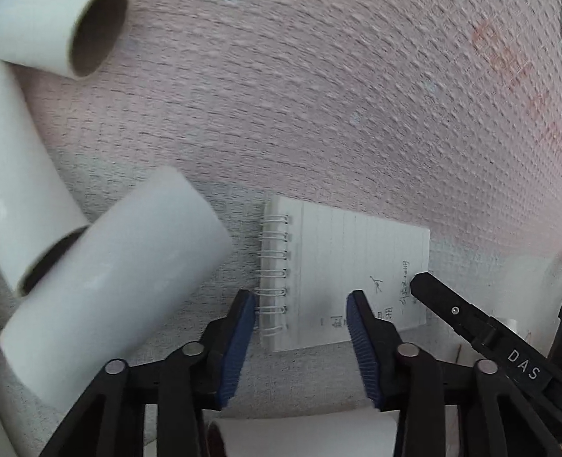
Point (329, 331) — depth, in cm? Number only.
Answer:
13.8
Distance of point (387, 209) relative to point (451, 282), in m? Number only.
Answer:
0.089
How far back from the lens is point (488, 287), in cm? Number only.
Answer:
20.1
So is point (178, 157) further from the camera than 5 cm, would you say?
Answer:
yes
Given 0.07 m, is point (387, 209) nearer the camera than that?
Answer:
no
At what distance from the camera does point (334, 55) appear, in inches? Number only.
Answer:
5.0
